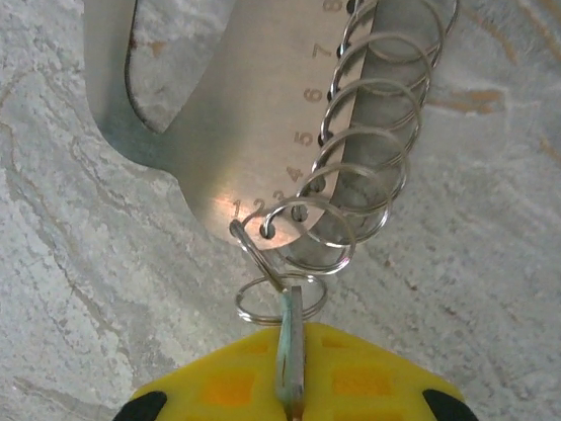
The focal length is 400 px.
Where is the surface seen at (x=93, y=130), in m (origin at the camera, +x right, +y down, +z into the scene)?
(-0.054, -0.023, 0.115)

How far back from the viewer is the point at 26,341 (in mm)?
130

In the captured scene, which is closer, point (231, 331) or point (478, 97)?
point (478, 97)

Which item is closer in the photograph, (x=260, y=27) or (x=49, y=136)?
(x=260, y=27)

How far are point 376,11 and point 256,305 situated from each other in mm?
80

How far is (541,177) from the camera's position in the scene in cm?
8.7

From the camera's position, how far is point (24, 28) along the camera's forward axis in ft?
0.385

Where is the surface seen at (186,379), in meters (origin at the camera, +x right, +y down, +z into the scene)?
(-0.016, 0.029, 0.070)

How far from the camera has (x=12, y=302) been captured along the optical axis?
13.0cm

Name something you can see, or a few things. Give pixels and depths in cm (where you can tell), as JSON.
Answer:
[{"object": "flat metal plate", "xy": [238, 106], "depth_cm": 10.3}, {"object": "pale greenish key", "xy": [290, 324], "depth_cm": 7.6}, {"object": "keyring", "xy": [257, 304]}]

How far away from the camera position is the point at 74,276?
0.123m

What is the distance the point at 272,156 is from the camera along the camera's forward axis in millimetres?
102

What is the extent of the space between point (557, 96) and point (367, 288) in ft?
0.202

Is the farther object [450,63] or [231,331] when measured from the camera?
[231,331]

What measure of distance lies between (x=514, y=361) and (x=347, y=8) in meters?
0.093

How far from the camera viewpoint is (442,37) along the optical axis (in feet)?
0.291

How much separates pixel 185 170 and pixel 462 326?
0.081 meters

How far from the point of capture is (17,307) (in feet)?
0.425
